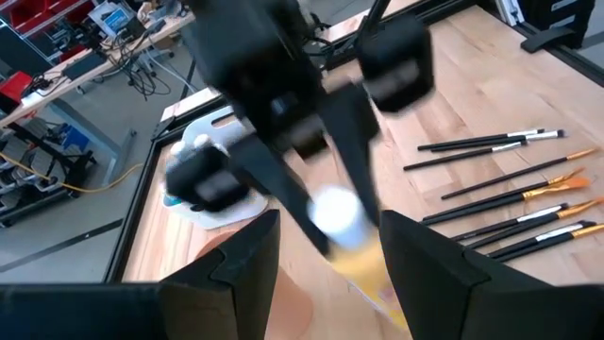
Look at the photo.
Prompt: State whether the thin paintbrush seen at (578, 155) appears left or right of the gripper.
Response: Right

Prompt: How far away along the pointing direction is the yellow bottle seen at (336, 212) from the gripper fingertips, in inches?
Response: 2 in

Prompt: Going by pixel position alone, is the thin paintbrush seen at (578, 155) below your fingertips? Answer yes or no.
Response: No

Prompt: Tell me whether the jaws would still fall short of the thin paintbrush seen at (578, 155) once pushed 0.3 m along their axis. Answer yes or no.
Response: No

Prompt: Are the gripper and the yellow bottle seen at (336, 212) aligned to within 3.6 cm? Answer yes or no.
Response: Yes

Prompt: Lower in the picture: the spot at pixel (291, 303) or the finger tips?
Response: The spot at pixel (291, 303)

